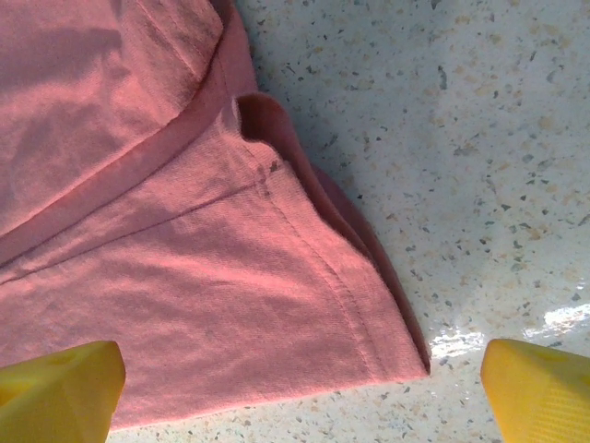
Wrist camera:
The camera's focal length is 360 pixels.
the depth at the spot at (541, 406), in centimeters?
around 7.2 centimeters
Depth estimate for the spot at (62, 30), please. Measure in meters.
around 0.176 meters
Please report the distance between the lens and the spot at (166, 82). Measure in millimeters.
around 146 millimeters
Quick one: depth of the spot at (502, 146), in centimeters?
around 11.7 centimeters
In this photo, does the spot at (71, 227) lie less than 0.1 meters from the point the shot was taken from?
no
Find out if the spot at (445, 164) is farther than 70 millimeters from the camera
yes
